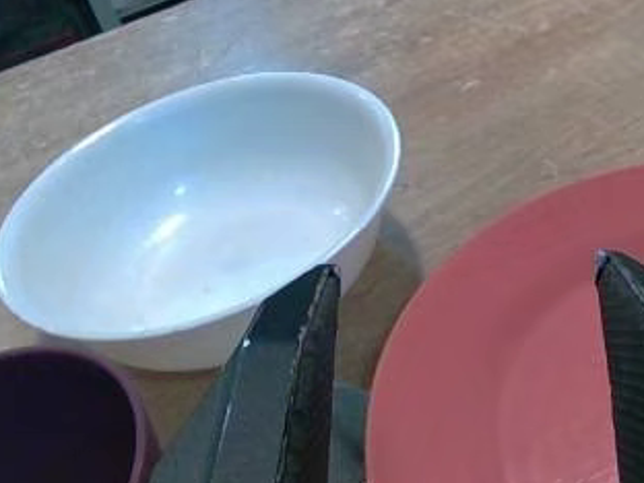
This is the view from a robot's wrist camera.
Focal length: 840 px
What's the z-distance of the spot at (504, 329) from the camera? Measure in centimetres. about 27.0 cm
Which is nearest the camera out of the spot at (358, 461) and the spot at (180, 201)? the spot at (358, 461)
Give me the depth of the spot at (494, 58). Measure in centimetres. about 43.1 cm
What distance separates the spot at (287, 395) from the camera? Measure in centimetres. about 8.1 cm
If you measured from the camera, how much farther would the spot at (21, 124) be than the spot at (285, 469)? Measure in centimetres. about 43.8 cm
Measure the spot at (287, 395) to the spot at (285, 469), straight line. Measure in centimetres. about 0.8 cm
Straight-line distance, the spot at (358, 461) to the spot at (180, 201)? Measure in centimetres. about 16.5 cm
